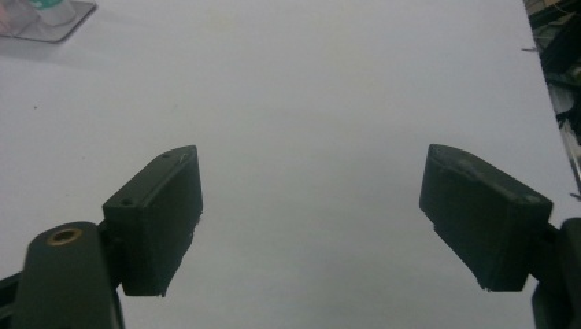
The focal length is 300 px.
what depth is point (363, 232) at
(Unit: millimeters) 154
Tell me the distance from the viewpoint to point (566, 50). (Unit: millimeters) 1127
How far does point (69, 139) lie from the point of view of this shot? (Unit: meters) 0.193
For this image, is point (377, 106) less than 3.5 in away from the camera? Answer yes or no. No.
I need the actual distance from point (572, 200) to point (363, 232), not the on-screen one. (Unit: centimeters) 11.4
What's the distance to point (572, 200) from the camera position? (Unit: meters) 0.159
